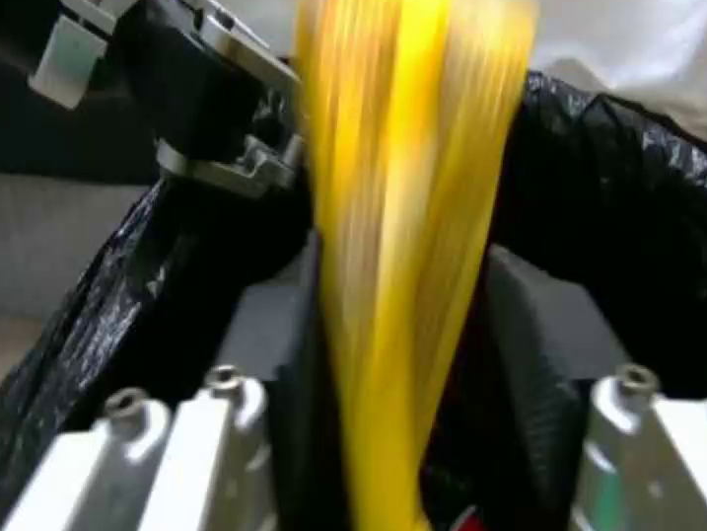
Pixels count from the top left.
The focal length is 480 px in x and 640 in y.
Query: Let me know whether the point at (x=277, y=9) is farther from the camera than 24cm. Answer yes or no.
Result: yes
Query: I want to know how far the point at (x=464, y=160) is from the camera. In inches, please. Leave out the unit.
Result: 4.4
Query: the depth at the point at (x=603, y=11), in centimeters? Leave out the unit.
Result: 61.1
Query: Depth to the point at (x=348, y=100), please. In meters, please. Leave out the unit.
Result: 0.113
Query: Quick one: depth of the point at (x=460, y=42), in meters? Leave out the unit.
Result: 0.114
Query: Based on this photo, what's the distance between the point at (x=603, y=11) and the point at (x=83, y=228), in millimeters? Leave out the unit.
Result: 687
